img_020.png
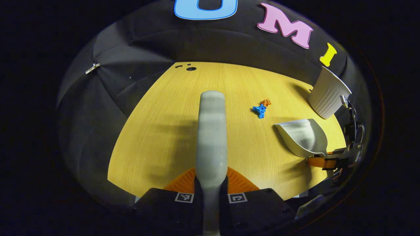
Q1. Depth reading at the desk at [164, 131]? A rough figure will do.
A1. approximately 27 cm

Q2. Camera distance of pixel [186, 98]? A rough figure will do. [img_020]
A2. approximately 35 cm

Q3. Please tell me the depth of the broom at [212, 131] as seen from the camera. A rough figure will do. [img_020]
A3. approximately 12 cm

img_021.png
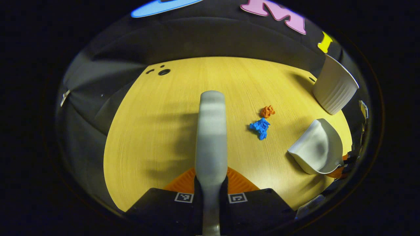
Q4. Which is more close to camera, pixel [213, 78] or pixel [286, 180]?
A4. pixel [286, 180]

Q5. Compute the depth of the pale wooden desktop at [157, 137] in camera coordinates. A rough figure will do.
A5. approximately 22 cm

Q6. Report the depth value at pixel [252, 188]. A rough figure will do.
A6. approximately 8 cm

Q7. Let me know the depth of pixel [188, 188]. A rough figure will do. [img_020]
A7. approximately 9 cm

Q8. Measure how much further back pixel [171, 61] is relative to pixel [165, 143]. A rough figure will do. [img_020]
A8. approximately 29 cm

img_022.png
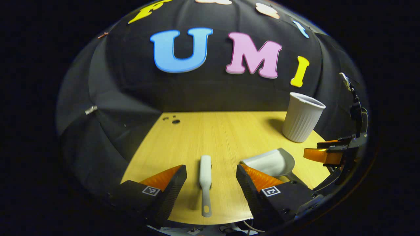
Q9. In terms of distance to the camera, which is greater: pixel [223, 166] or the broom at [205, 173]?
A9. pixel [223, 166]

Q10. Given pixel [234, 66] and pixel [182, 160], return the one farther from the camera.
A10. pixel [234, 66]

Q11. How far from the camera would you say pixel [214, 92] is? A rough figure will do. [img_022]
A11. approximately 60 cm

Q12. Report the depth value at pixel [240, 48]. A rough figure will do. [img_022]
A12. approximately 39 cm

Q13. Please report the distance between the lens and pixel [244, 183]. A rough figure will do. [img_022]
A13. approximately 10 cm

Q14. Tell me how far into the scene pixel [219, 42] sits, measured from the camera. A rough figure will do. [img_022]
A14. approximately 37 cm

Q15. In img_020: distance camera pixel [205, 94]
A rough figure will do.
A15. approximately 15 cm

